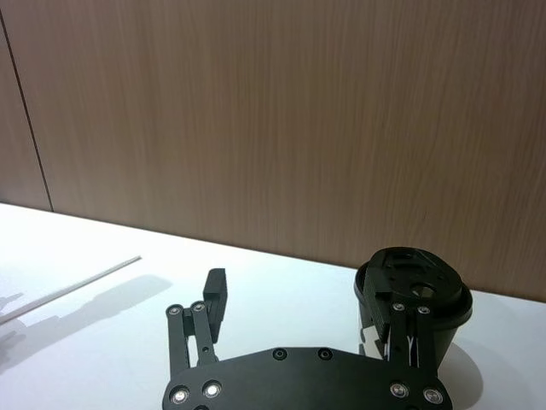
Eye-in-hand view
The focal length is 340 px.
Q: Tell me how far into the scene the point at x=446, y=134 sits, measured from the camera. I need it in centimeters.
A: 37.2 cm
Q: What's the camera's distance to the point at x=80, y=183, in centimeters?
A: 58.3 cm
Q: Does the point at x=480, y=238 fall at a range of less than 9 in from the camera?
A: nope
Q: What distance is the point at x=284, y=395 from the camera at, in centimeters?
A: 10.3 cm
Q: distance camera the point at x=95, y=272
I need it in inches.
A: 17.8 in
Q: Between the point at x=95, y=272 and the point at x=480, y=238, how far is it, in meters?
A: 0.497 m
